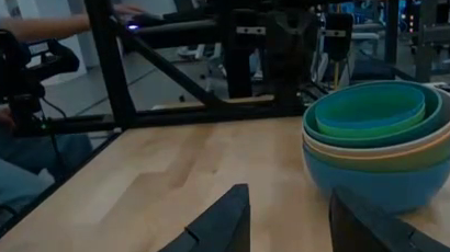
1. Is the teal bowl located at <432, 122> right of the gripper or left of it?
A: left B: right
B
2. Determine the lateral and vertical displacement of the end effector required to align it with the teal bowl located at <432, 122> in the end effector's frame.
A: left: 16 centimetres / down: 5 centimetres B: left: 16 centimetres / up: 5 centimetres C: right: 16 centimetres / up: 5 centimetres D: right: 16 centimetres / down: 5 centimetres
D
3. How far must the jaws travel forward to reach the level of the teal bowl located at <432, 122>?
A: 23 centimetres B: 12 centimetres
A
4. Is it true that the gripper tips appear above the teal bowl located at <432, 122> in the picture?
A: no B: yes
A
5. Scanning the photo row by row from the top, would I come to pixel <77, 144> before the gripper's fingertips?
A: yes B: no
A
